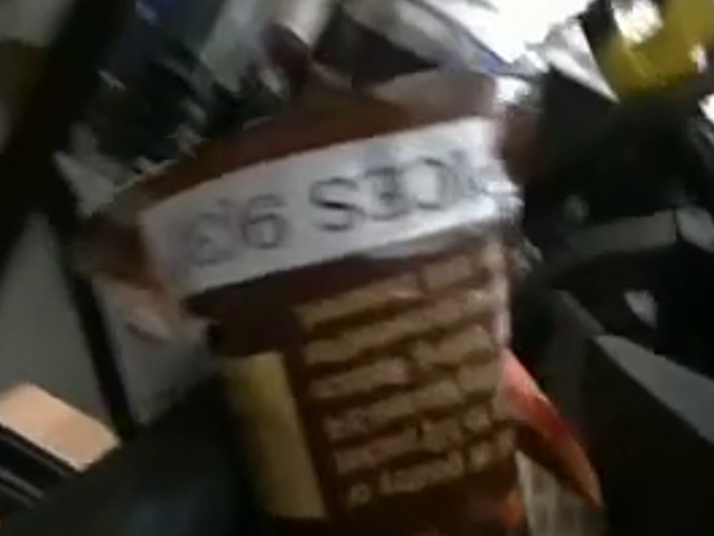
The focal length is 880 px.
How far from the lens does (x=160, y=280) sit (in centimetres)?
8.7

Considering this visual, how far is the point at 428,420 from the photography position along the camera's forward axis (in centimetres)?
8.5

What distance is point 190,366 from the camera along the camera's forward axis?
0.088m

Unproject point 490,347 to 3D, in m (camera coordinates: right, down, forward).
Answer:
(0.013, 0.008, 0.086)

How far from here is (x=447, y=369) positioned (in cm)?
8.5

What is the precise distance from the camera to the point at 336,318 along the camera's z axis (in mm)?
82

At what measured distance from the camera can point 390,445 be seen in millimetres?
84

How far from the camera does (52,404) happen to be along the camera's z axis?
76.5 cm

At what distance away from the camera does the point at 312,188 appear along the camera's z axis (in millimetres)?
80

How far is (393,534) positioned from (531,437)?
1.8 centimetres

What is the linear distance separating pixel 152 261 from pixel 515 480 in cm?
4.3

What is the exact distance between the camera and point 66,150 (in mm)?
566

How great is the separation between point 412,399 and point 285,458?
14 mm

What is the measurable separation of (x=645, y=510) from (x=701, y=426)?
0.043ft

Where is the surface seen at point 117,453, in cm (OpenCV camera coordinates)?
(-2.0, 1.6, 7.4)

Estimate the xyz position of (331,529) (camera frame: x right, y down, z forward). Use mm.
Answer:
(-2, 25, 86)

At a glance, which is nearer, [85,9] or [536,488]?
[536,488]

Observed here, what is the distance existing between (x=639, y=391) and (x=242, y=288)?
0.042 meters
